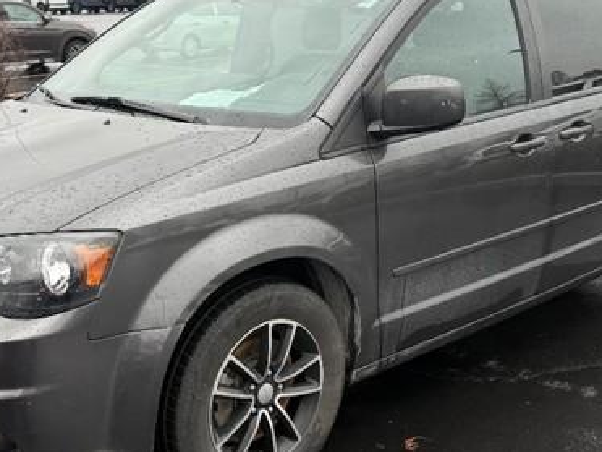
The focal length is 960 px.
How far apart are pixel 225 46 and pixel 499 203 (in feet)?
4.37

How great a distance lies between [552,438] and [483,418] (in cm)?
30

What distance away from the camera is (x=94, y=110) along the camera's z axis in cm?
388

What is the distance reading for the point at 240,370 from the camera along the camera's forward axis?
3218 mm

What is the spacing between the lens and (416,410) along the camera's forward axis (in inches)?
161

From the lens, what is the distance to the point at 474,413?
4047mm

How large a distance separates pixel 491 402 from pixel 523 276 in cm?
58

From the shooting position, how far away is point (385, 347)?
12.0 feet

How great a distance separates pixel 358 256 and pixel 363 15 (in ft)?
3.25

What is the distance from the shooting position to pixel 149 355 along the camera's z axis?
9.54 ft

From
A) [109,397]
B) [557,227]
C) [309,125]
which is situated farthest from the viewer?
[557,227]

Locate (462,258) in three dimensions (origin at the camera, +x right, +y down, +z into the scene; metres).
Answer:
(0.66, 0.13, 3.88)

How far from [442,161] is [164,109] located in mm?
1101

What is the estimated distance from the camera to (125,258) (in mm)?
2849

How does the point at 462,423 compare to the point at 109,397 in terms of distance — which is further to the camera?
the point at 462,423

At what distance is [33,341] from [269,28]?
1820mm

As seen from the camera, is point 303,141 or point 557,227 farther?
point 557,227

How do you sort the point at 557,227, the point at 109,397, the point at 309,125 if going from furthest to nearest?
the point at 557,227 → the point at 309,125 → the point at 109,397

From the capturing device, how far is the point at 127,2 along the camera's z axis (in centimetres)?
5487

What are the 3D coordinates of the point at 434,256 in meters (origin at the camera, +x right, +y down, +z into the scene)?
(0.53, 0.12, 3.76)

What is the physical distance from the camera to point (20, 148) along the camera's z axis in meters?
3.46

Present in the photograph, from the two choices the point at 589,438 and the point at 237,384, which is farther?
the point at 589,438

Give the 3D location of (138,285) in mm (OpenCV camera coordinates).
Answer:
(-486, 179, 2874)
